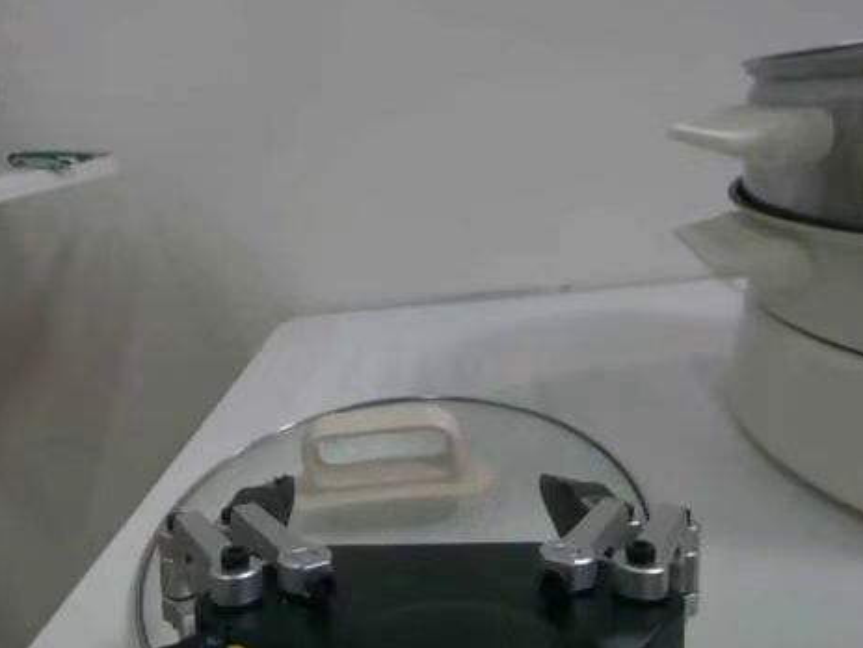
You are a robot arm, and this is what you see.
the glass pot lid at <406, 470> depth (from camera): 0.324m
